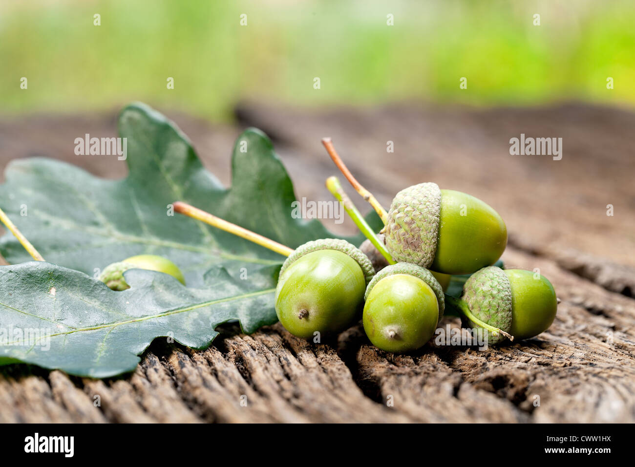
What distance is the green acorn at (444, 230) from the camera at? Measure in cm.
around 15.4 centimetres

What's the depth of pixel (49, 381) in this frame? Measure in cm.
around 13.6 centimetres

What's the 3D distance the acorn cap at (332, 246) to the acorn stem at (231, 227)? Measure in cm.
around 2.6 centimetres

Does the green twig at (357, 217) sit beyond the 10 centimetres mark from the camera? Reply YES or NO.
YES

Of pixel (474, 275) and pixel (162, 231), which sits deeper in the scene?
pixel (162, 231)

